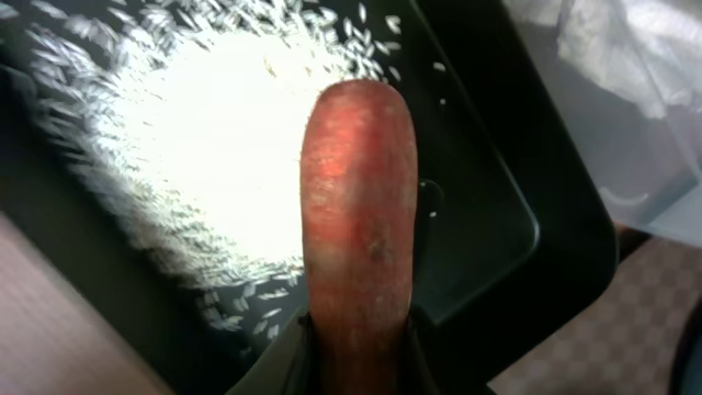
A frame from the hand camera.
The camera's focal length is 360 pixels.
[request] distance from camera to the surface at (x=449, y=283)?
[reply] About 18.9 cm
[request] Please determine how far apart the surface at (x=340, y=314) and the surface at (x=363, y=339) are.
[reply] About 0.7 cm
[request] How far does the surface at (x=95, y=304) lie from the point of view of this shot?
[reply] About 13.0 cm
[request] Depth of the surface at (x=274, y=259) from the viewer?
[reply] About 17.2 cm
